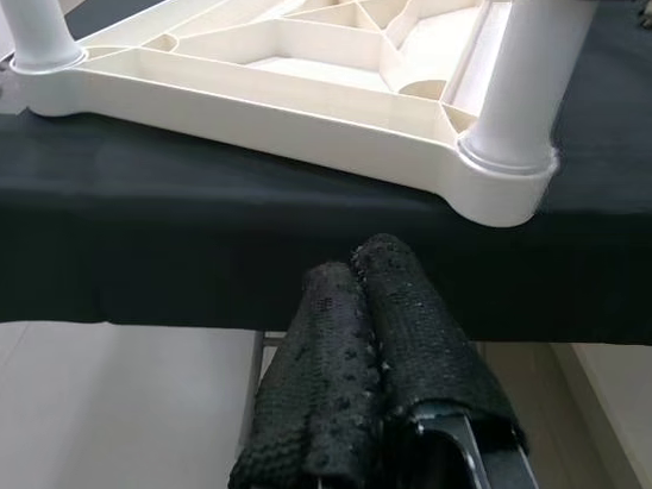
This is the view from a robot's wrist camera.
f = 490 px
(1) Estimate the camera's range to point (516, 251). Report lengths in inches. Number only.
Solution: 11
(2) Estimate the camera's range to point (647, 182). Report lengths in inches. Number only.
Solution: 12
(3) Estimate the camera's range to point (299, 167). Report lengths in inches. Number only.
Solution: 12
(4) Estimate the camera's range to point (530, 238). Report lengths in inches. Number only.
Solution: 11
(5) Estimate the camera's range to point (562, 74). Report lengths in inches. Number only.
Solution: 9
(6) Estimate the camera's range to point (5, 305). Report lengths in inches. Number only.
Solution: 14
